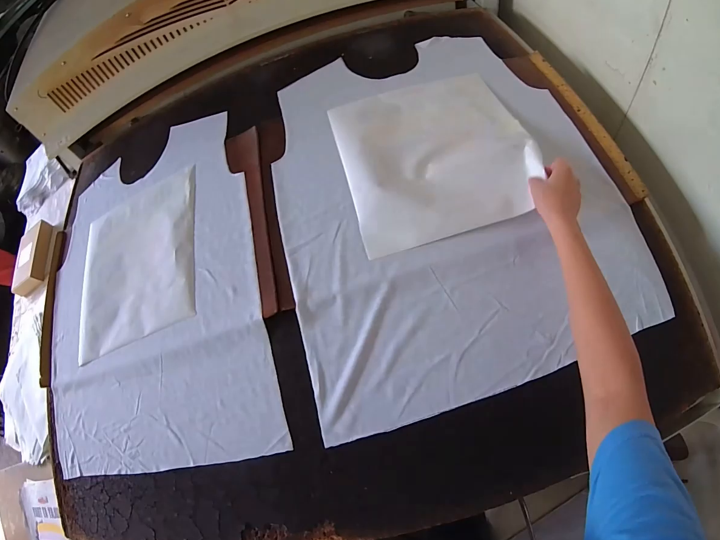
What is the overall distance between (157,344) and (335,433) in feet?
1.11

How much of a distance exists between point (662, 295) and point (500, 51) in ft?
1.99

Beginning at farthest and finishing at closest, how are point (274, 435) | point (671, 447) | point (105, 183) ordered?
point (105, 183), point (671, 447), point (274, 435)

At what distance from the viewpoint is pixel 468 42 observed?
2.357 ft

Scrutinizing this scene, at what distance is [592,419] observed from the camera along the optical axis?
0.28m

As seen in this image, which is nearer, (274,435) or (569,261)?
(569,261)

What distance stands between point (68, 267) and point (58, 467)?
0.46 meters

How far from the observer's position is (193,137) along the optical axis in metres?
0.75

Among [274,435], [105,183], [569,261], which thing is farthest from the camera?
[105,183]

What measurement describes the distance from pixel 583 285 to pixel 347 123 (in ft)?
1.64

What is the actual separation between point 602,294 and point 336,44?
0.81 m

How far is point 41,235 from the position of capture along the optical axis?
1.12 meters

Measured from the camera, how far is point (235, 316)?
1.776 ft

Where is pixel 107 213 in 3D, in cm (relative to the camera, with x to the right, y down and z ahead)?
(-59.2, -14.7, 72.7)

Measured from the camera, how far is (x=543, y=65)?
0.64m

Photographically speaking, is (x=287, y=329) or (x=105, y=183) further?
(x=105, y=183)

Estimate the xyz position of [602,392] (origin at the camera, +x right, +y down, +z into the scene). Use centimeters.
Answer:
(23.2, 11.1, 28.6)

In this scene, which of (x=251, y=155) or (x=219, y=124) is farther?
(x=219, y=124)

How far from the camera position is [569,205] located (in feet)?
1.36

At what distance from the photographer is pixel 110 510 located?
1.478ft

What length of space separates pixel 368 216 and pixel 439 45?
0.50 metres

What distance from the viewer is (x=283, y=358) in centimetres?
50.8

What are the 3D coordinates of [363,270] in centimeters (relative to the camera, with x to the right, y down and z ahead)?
(0.5, 0.1, 53.3)
